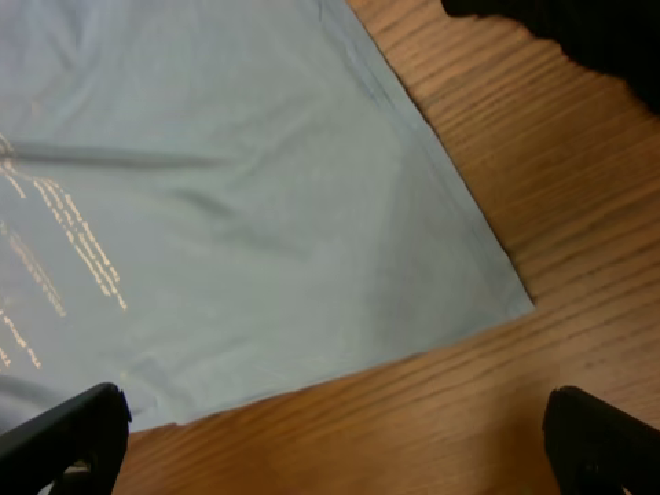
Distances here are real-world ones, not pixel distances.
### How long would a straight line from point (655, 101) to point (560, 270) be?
About 0.093 m

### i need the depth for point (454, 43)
About 0.223 m

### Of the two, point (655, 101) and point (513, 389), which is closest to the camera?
Point (655, 101)

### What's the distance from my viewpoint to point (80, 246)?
About 0.332 m

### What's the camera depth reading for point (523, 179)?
About 0.234 m

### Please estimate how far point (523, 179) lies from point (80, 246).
About 0.306 m

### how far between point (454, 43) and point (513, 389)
About 0.202 m

